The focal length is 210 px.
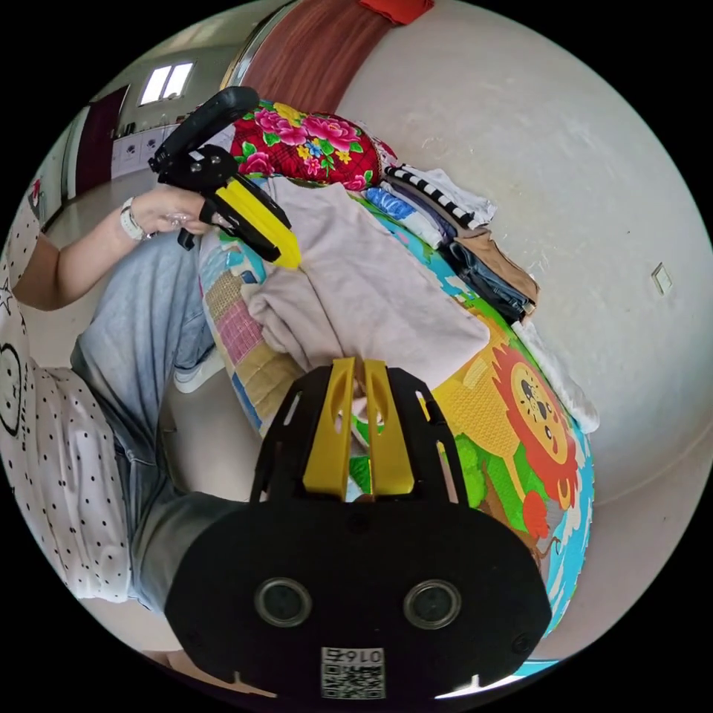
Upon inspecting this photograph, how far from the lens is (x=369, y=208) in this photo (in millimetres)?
747

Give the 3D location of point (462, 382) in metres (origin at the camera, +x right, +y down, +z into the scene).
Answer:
(0.168, 0.032, 0.317)

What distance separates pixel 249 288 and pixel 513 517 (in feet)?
1.644

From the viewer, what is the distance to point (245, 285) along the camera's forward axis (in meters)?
0.268

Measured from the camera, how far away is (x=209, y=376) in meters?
0.751

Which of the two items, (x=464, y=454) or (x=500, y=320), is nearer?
(x=464, y=454)

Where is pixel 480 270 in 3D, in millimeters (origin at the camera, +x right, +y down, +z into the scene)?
(411, -315, 603)

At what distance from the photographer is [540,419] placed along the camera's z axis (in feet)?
1.234

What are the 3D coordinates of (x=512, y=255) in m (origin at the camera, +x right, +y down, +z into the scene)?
(0.765, -0.539, 0.793)

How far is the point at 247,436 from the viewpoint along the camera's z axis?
0.715 metres

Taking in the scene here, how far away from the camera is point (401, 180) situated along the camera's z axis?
0.668 metres

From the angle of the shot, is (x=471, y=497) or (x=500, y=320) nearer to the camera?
(x=471, y=497)

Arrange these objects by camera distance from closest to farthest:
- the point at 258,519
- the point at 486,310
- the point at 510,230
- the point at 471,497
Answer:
the point at 258,519
the point at 471,497
the point at 486,310
the point at 510,230

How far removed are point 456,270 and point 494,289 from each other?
0.504 feet

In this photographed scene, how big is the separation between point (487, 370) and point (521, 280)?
538 millimetres

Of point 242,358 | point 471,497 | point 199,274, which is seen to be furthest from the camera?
point 199,274

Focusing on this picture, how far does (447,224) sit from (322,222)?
0.569m

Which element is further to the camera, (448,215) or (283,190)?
(448,215)

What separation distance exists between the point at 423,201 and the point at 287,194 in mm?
580

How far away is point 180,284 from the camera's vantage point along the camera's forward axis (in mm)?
331

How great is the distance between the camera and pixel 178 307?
1.156 feet

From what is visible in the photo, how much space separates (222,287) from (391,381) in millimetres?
321

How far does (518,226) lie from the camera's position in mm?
709
